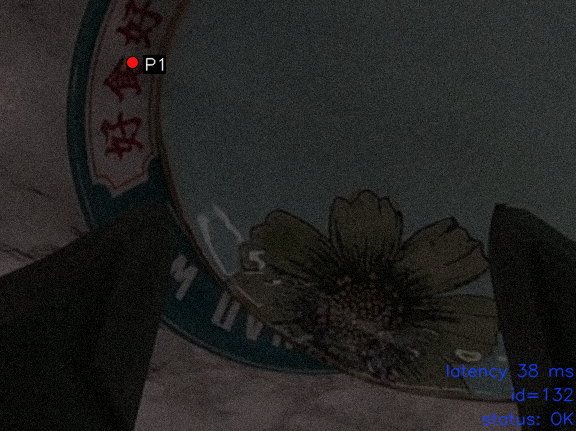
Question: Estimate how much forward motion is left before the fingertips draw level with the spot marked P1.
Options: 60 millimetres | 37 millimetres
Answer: 60 millimetres

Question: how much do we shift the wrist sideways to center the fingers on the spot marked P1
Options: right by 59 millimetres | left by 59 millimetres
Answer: left by 59 millimetres

